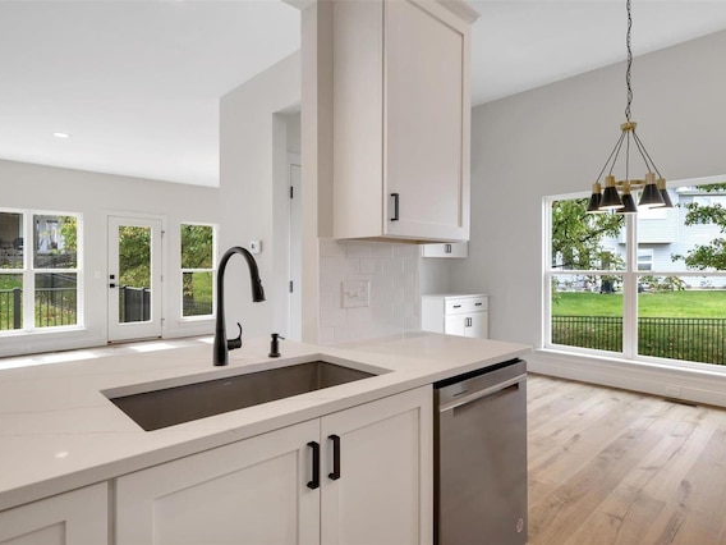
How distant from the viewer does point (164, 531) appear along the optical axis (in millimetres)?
850

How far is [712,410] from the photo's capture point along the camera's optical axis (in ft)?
11.5

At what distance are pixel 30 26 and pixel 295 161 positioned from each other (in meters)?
2.02

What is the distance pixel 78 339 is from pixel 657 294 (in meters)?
7.77

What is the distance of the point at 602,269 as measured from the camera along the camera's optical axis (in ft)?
14.7

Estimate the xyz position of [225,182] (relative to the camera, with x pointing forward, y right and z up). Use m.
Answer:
(4.44, -1.36, 0.90)

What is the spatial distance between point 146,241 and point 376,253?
22.3ft

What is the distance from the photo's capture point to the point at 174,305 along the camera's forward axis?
25.9ft

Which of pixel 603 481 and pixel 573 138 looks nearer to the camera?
pixel 603 481

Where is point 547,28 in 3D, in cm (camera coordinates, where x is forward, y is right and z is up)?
(346, 148, 195)

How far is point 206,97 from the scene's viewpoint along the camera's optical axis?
4.46 m

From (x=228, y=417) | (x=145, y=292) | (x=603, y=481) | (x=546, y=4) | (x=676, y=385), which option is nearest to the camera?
(x=228, y=417)

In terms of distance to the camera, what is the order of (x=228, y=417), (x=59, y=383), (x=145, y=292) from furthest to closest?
1. (x=145, y=292)
2. (x=59, y=383)
3. (x=228, y=417)

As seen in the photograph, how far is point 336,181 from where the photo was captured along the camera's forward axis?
6.30 ft

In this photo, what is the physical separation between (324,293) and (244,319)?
2.51 m

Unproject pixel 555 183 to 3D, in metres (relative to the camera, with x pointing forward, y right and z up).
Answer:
(4.61, 2.05, 0.94)

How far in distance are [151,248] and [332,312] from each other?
6.81 metres

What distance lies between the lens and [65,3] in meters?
2.91

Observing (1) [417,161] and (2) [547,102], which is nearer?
(1) [417,161]

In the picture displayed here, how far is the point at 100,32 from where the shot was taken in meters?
3.25

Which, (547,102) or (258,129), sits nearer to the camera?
(258,129)

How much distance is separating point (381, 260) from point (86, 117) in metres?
4.47

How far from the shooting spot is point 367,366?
1525mm
